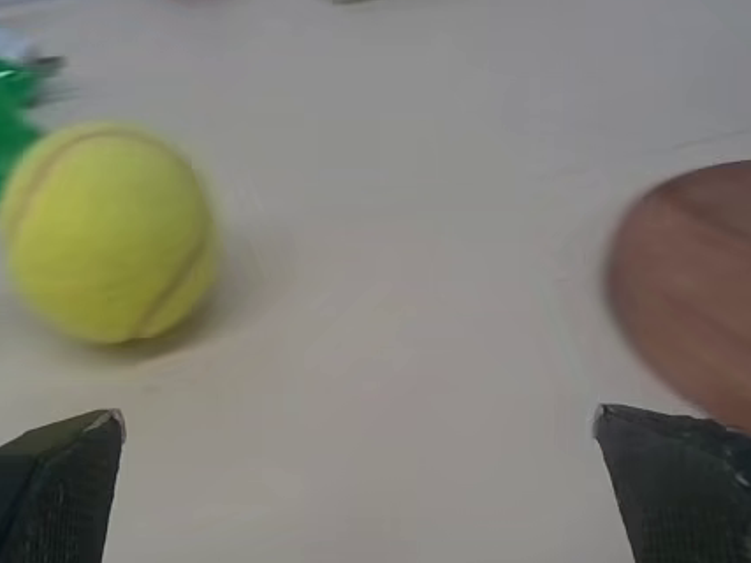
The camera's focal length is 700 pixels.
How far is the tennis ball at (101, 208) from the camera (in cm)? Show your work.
Actual span ≈ 6.1 cm
Opposite edges: (82, 126), (133, 340)
Span in pixels = sqrt((133 - 82)^2 + (340 - 126)^2) = 220 px
Depth = focal length * actual span / span in pixels = 700 * 6.1 / 220 = 19.4 cm
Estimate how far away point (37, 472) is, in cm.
7.4
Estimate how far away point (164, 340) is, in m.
0.219
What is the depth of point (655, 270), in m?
0.203
